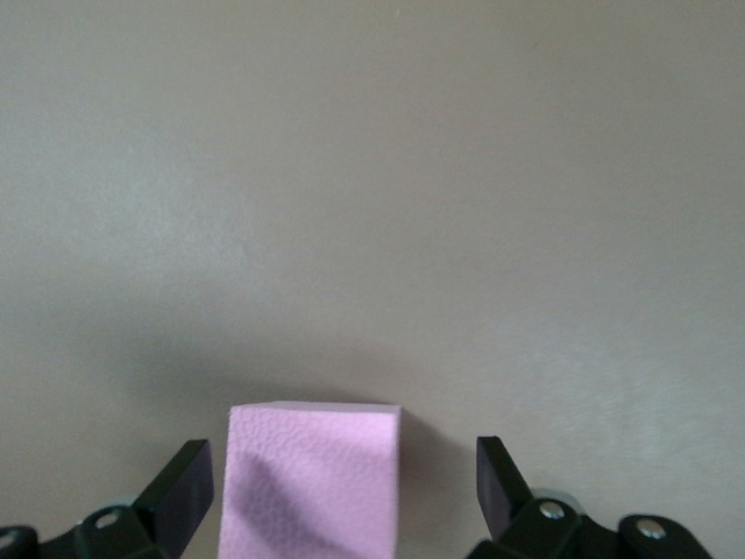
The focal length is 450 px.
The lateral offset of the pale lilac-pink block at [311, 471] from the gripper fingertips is 0.5 inches to the left.
